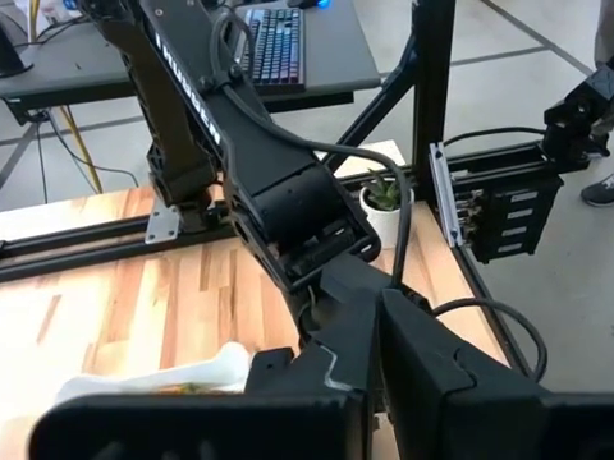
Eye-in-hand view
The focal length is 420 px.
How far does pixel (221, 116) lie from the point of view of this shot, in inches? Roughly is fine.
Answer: Approximately 11 in
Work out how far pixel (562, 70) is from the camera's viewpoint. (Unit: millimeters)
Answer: Approximately 2456 mm
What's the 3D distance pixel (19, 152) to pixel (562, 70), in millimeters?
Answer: Approximately 3422 mm
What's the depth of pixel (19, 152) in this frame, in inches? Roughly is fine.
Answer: Approximately 107 in
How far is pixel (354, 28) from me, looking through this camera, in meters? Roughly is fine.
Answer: Approximately 1.03 m
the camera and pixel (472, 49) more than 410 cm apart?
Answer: No
